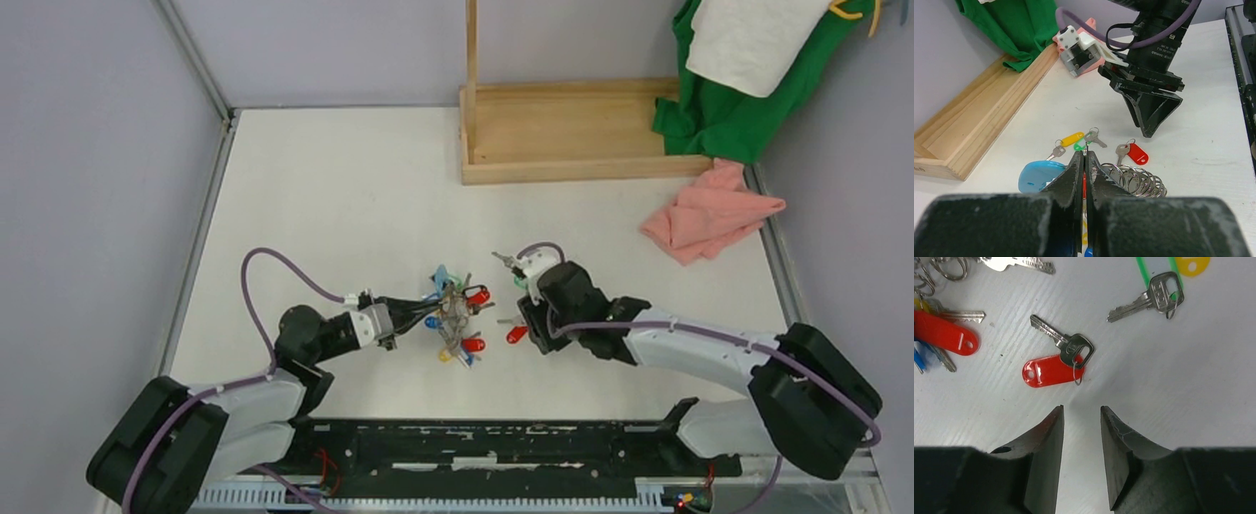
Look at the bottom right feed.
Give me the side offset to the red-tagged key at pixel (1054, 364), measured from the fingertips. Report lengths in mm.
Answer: left by 21
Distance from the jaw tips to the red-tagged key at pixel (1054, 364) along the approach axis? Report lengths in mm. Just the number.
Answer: 30
